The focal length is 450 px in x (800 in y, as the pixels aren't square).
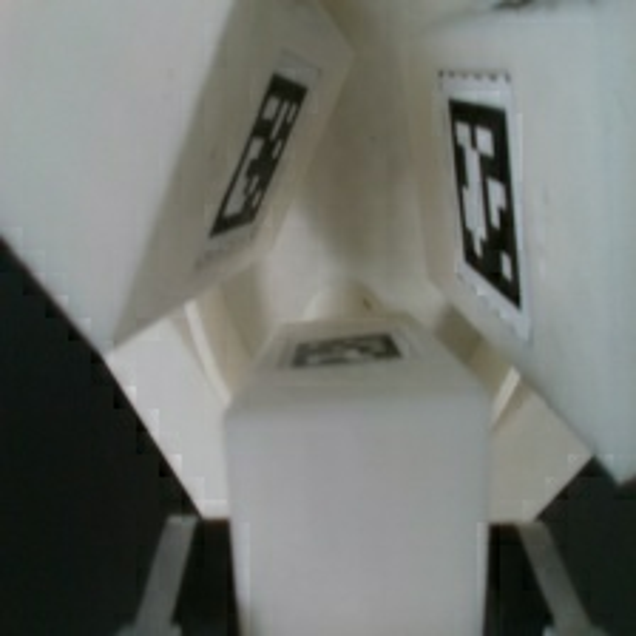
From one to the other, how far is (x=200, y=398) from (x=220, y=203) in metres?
0.06

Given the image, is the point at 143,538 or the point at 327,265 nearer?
the point at 327,265

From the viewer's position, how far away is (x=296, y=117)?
9.6 centimetres

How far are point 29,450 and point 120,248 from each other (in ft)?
0.48

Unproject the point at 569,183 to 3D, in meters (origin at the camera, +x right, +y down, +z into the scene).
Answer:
(0.033, -0.010, 0.060)

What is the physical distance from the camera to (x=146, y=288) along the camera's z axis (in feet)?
0.21

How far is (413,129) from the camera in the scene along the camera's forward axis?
12.1cm

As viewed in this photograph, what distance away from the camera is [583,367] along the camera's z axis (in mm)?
63

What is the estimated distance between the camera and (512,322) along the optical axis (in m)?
0.08

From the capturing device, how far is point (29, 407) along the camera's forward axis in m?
0.17

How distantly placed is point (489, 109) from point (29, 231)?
2.80 inches

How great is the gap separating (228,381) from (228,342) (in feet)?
0.03

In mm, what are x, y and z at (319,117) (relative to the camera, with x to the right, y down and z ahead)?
(-1, -28, 112)

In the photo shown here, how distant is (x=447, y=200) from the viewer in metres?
0.10

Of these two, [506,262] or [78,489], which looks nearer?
[506,262]

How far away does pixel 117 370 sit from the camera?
0.13m

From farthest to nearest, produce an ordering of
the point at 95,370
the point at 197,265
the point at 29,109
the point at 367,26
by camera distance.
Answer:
the point at 95,370 > the point at 367,26 > the point at 197,265 > the point at 29,109

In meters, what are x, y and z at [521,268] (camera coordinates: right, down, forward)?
(0.033, -0.004, 0.075)

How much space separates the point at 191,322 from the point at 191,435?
0.068 feet

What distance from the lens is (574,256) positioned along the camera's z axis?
0.200ft

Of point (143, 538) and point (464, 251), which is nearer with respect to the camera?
point (464, 251)

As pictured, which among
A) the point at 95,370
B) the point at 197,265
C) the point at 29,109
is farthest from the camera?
the point at 95,370
